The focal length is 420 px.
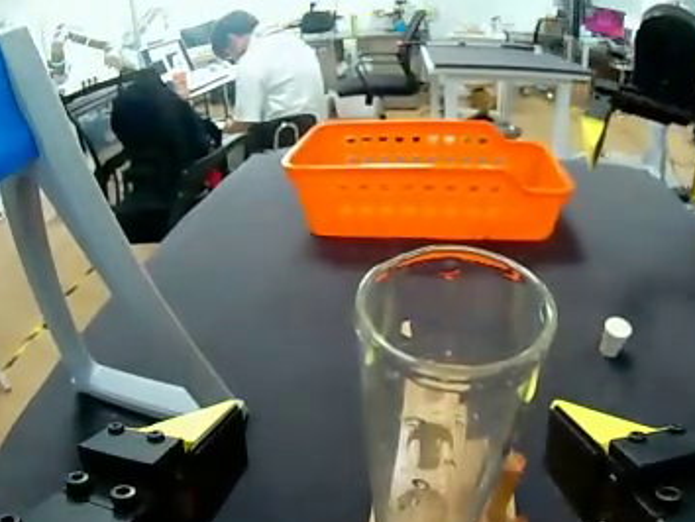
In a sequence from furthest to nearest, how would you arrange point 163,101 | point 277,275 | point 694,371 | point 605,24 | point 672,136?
point 605,24, point 672,136, point 163,101, point 277,275, point 694,371

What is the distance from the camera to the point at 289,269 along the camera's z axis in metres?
0.417

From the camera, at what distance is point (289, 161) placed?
422 millimetres

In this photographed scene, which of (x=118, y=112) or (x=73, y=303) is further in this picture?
(x=73, y=303)

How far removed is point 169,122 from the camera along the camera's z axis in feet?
3.362

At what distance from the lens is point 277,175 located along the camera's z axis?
0.624 m

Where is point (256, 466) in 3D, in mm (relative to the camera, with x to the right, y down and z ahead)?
(-62, 132, 243)

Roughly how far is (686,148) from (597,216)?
3621 mm

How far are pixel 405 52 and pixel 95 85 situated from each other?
192.1cm

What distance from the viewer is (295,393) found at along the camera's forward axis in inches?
11.45

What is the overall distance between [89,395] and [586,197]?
599 mm

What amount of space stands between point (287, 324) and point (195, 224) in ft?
0.807

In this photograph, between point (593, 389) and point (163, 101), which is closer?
point (593, 389)

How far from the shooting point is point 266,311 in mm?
370

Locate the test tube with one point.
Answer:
(452,434)

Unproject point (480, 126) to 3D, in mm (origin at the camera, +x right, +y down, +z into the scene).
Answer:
(162, -168, 480)

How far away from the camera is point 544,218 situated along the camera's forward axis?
0.385 metres

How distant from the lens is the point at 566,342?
0.960ft
